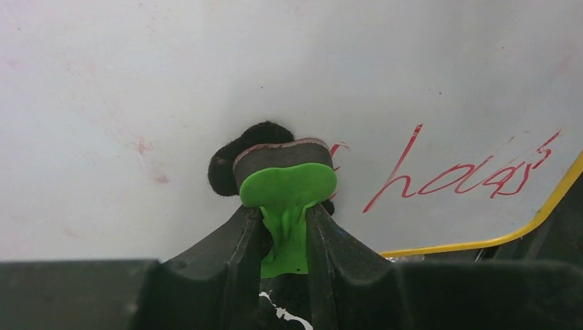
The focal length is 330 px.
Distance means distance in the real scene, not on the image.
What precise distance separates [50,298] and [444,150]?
13.6 centimetres

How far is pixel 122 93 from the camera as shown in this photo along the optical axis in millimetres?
109

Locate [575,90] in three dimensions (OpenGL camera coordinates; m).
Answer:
(0.101, 0.026, -0.117)

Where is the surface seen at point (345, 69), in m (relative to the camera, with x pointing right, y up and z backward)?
(0.018, 0.032, -0.111)

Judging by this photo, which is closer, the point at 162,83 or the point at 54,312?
the point at 54,312

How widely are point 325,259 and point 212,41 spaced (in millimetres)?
70

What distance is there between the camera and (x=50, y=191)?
0.452 ft

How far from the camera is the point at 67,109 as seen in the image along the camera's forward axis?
0.363 feet

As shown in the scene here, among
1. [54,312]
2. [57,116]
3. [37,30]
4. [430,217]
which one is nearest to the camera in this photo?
[54,312]

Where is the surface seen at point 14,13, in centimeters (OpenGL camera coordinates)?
(-7.6, 4.2, -8.9)

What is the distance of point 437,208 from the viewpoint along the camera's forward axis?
0.527 ft

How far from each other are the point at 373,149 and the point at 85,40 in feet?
0.341

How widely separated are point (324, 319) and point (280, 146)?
0.063 metres

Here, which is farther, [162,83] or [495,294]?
[162,83]

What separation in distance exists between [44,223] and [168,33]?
0.121 metres

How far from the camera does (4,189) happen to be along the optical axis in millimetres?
135

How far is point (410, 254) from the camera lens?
0.185 m

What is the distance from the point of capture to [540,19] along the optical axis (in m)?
0.098

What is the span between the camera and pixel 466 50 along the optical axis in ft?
0.341

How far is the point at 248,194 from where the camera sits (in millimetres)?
119

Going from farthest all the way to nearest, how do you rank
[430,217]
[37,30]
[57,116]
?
[430,217] → [57,116] → [37,30]

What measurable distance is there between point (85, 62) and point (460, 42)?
0.380ft

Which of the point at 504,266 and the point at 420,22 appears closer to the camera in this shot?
the point at 504,266
